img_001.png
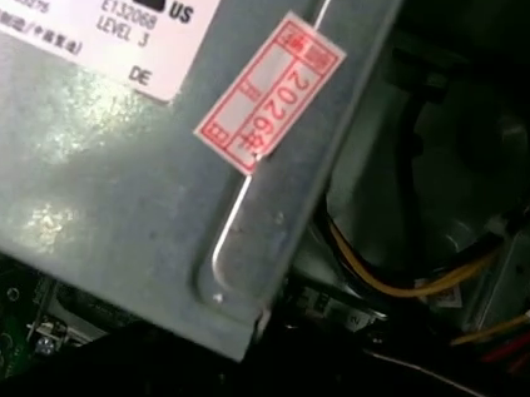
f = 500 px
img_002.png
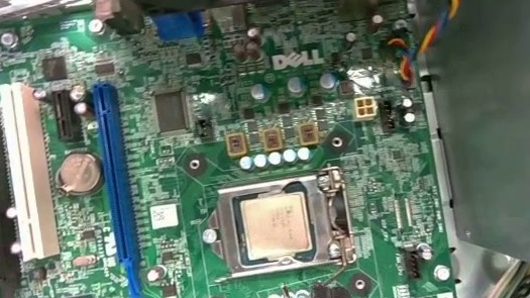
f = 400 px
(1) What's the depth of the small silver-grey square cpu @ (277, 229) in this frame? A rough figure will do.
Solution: 8 in
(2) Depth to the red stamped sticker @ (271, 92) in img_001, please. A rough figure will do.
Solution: 2 in
